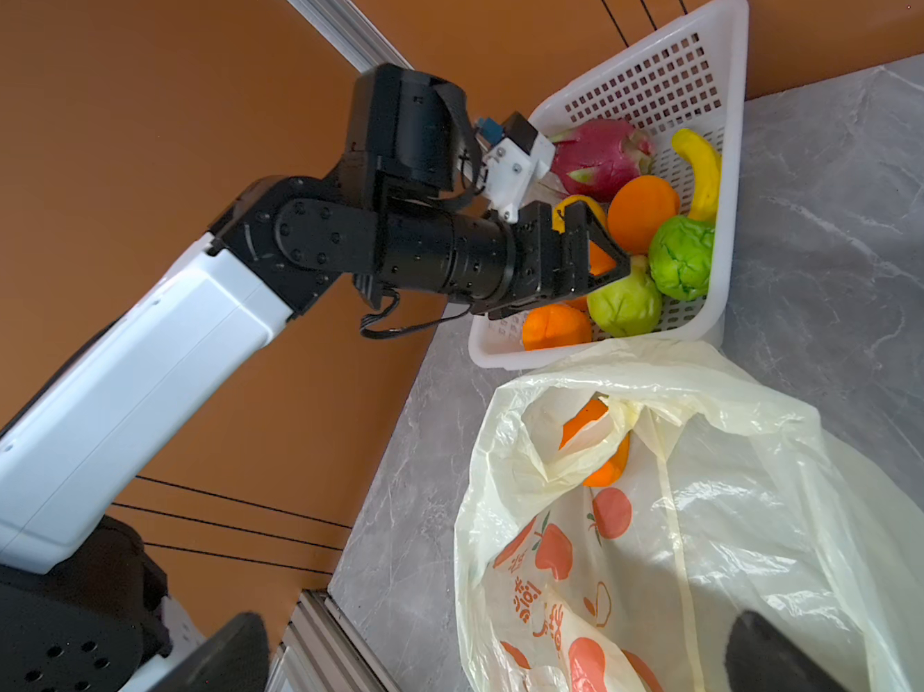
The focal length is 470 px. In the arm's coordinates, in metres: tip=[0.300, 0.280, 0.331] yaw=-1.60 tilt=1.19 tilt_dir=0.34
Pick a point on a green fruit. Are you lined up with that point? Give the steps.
Green fruit: pixel (684, 238)
Spot straight below the gripper: (832, 684)
Offset right in the image ~ 0.004 m
Offset up in the image ~ 0.313 m
Image right, in the arm's axes = (cos(yaw), sin(yaw)) = (cos(-1.60), sin(-1.60)) = (-0.029, -1.000)
Image up, in the arm's axes = (-sin(yaw), cos(yaw)) = (1.000, -0.029)
Move = offset right * image right + offset up * image up = 0.004 * (-0.029, -1.000) + 0.313 * (1.000, -0.029) = (0.313, -0.013) m
Target = tip + move = (0.300, 0.280) + (0.313, -0.013) = (0.613, 0.267) m
Length of the move = sqrt(0.313**2 + (-0.013)**2) = 0.313 m
Lined up (within 0.02 m)? 0.313 >= 0.02, so no
